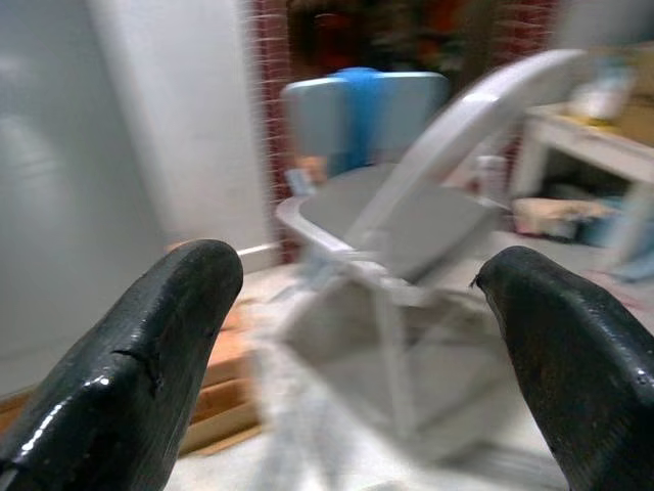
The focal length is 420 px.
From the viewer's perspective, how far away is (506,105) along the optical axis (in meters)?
0.558

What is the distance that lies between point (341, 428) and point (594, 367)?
3.045 feet

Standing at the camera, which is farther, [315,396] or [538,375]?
[315,396]

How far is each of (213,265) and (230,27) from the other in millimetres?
1005

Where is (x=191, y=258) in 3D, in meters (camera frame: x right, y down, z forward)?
(-0.028, 0.003, 0.083)

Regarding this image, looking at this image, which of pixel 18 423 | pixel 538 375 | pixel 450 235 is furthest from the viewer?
pixel 450 235

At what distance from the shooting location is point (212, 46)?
0.940m

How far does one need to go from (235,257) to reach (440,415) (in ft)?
3.087

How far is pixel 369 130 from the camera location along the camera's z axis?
3.166 ft

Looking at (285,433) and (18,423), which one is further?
(285,433)

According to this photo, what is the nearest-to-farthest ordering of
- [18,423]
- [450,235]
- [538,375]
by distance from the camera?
[18,423], [538,375], [450,235]

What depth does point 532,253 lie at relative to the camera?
0.091 metres

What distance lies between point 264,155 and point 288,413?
0.660 m

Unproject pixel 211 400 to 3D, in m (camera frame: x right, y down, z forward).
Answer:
(-0.235, 0.322, 0.824)

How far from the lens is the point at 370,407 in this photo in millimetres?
937

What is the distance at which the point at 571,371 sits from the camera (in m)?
0.068

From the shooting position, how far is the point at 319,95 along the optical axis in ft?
2.904

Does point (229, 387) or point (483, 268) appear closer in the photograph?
point (483, 268)

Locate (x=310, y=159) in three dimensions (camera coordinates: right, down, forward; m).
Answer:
(-0.039, -0.195, 0.966)

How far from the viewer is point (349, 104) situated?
2.991 feet

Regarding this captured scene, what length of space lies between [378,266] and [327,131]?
15.14 inches

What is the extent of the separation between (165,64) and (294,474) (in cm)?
93.3

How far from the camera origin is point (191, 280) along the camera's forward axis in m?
0.078
